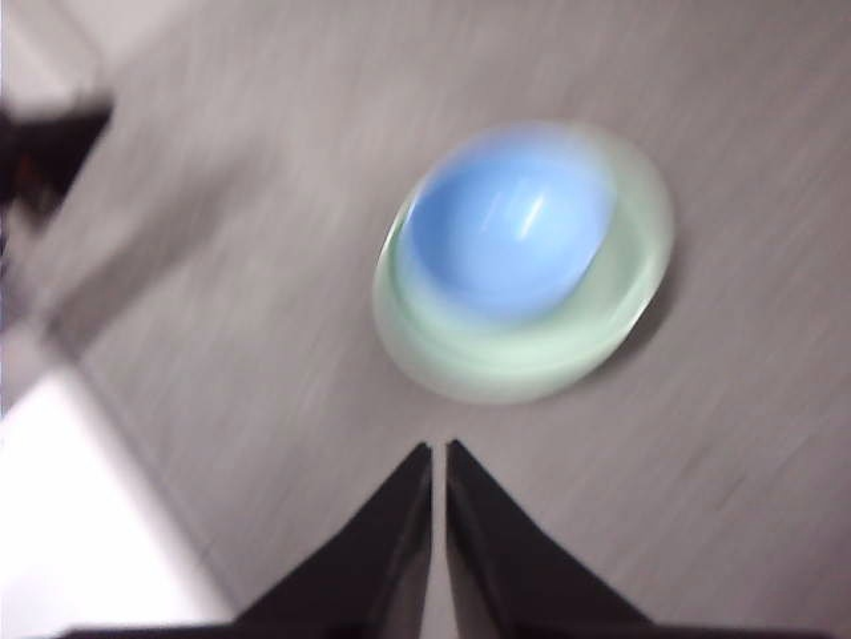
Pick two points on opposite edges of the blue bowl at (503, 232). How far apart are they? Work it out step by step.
True size ≈ 13.4 cm
Edge pixels: (430, 174), (588, 265)
Apparent size = sqrt((588 - 430)^2 + (265 - 174)^2) = 182 px
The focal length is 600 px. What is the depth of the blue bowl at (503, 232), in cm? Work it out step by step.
Depth = focal length * true size / apparent size = 600 * 13.4 / 182 = 44.2 cm
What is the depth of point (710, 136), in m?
0.47
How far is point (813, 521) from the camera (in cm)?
32.7
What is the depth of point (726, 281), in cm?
40.8
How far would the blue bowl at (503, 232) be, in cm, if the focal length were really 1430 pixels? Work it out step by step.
Depth = focal length * true size / apparent size = 1430 * 13.4 / 182 = 105.3 cm
